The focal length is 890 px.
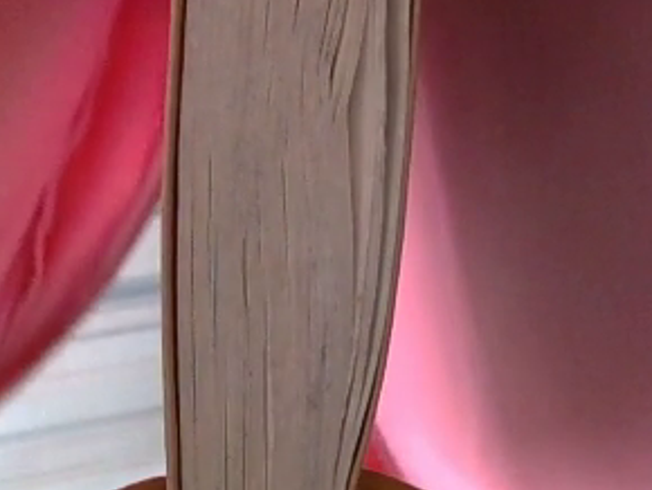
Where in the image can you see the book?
(295,113)

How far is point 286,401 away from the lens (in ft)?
0.224

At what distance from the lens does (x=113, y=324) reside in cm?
70.3

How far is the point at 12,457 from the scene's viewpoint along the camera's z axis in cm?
70.6

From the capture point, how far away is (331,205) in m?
0.066

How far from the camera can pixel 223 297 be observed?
65mm

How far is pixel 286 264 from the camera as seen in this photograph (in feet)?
0.216

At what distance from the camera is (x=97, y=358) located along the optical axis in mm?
707
